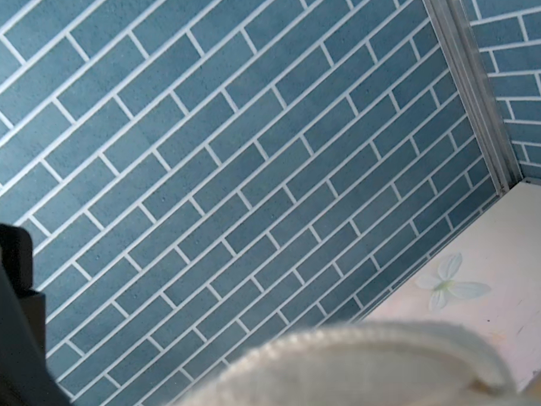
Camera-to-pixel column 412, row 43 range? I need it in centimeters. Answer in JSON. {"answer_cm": 67.5}
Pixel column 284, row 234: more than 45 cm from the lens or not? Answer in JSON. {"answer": true}
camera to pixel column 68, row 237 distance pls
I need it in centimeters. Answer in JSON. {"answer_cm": 55.1}
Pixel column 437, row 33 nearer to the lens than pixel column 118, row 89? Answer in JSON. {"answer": false}
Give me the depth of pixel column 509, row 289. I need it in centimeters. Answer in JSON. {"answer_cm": 57.3}
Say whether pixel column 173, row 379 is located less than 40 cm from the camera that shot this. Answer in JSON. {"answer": false}
